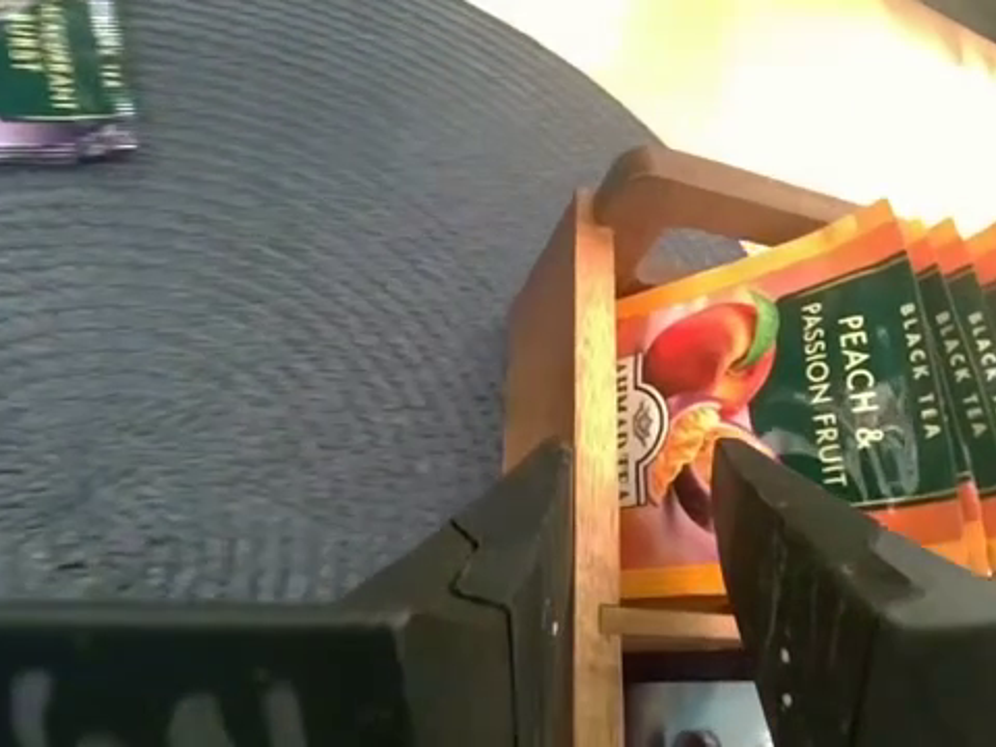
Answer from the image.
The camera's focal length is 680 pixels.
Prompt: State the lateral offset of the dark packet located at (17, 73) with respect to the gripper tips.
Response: 0.136 m left

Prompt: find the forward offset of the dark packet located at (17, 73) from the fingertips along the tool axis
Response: 0.068 m

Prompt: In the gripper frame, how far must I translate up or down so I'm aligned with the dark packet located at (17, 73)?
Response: 0.066 m up

